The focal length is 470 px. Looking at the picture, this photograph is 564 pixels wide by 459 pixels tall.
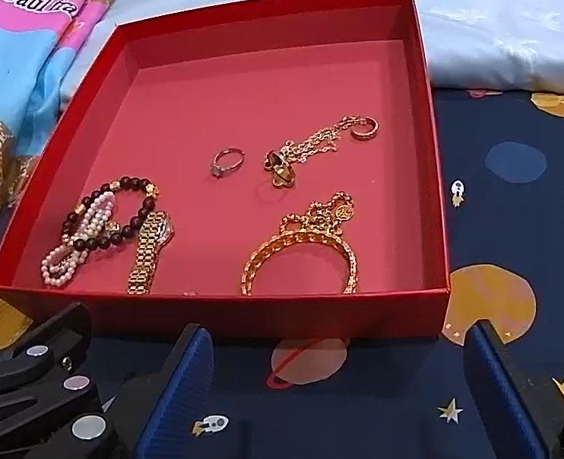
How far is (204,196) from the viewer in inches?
11.36

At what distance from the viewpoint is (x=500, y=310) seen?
0.675 ft

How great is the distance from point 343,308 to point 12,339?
0.21 metres

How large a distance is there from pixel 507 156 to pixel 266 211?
0.522ft

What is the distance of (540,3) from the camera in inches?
14.58

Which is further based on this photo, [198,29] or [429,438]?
[198,29]

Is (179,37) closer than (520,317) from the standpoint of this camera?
No

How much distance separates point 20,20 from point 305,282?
1.548ft

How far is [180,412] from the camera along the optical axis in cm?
9.2

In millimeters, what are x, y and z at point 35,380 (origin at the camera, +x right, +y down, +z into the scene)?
(-67, 40, 110)

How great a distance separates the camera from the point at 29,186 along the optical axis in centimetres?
26.5

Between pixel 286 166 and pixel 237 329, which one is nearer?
pixel 237 329

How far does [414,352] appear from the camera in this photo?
20.2cm

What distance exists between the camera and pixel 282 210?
269 mm

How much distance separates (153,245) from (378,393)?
0.498 feet

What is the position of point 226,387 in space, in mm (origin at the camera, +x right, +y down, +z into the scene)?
(-27, 73, 209)

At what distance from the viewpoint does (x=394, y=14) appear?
12.53 inches

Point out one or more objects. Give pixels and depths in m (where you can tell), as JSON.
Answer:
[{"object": "gold watch", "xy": [150, 255], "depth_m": 0.266}, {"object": "red tray", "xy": [222, 316], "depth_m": 0.205}, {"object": "dark bead bracelet", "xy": [138, 185]}, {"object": "pearl bracelet", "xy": [66, 262]}, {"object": "silver ring", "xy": [227, 162]}, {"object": "gold bangle", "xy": [302, 251]}]
